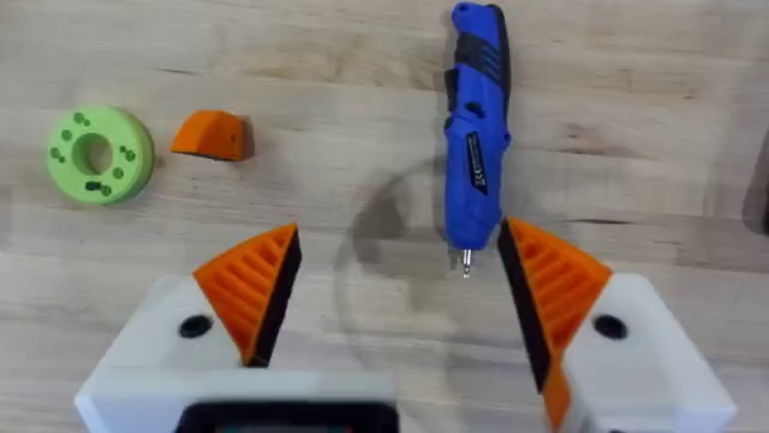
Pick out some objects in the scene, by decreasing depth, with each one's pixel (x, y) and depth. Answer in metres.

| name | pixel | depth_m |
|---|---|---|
| green plastic ring | [66, 160] | 0.394 |
| blue electric screwdriver | [477, 136] | 0.354 |
| orange plastic part | [216, 135] | 0.351 |

